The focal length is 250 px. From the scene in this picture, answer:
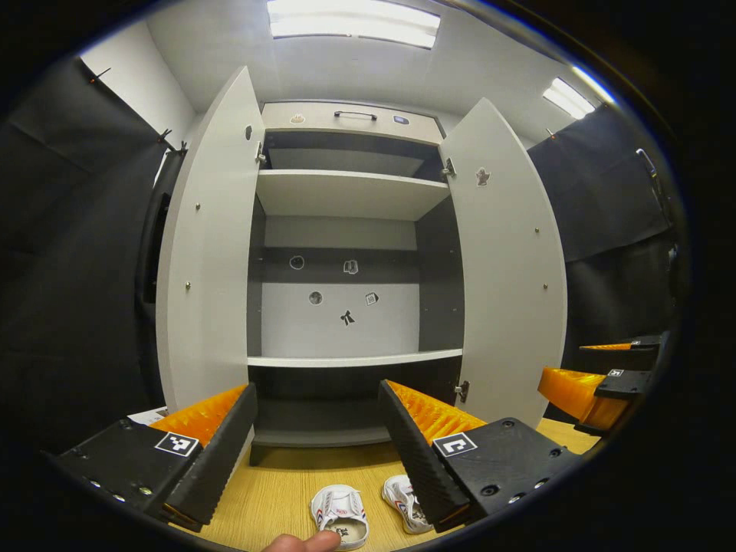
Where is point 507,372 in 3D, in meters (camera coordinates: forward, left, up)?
(0.347, -0.251, -0.183)

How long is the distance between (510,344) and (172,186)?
1288mm

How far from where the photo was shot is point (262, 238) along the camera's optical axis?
62.1 cm

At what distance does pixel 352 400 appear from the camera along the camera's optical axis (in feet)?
2.020

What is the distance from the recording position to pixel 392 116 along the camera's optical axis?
0.572 metres

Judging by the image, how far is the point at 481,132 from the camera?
15.43 inches

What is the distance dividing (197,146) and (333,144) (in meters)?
0.474

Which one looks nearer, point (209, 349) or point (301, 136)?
point (209, 349)

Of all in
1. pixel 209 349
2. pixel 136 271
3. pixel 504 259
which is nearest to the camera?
pixel 209 349

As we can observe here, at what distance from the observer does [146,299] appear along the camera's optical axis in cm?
16.9

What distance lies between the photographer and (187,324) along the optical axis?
192 mm

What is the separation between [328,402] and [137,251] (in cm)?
91.3

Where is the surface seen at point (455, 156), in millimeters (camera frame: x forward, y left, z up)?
(510, -228, 327)

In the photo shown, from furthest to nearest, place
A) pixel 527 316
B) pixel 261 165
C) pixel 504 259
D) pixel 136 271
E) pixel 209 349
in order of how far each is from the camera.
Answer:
pixel 136 271 → pixel 261 165 → pixel 504 259 → pixel 527 316 → pixel 209 349

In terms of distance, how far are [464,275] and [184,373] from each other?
53.1cm

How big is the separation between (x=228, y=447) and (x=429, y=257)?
2.206 ft

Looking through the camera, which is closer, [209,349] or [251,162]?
[209,349]

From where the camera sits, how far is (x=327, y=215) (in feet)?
2.323

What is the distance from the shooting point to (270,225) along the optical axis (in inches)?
26.15

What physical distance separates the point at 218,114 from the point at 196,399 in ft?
1.319

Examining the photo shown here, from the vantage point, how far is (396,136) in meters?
0.563

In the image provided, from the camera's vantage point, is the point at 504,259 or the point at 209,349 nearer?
the point at 209,349

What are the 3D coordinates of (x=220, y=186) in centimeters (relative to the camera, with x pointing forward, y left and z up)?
(26.6, 19.3, 14.0)
